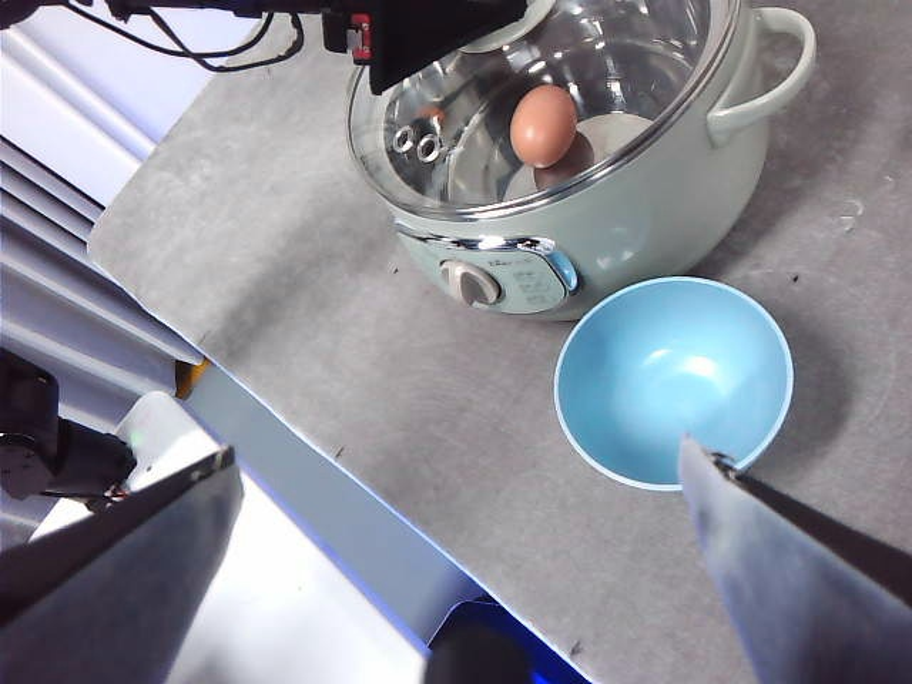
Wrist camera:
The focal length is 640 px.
After flipping this image so left swaps with right, is the bowl located at [676, 356] on the right or left?
Answer:
left
To approach the brown egg located at [543, 127] from its side facing toward the gripper, should you come in from the left or right, in the camera's view?
Answer:
left
In which direction, right or left, would the bowl located at [676, 356] travel across the frame if it were brought toward the middle?
Answer:
left
